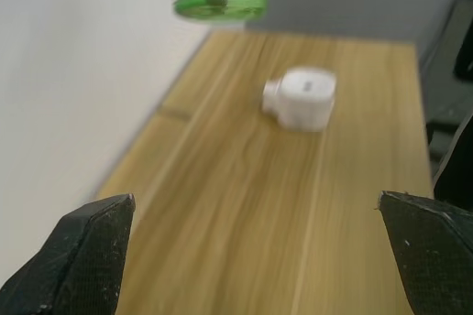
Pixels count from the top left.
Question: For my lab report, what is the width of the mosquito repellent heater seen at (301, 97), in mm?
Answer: 81 mm

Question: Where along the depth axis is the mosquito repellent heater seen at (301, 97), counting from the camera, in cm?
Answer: 37.8 cm

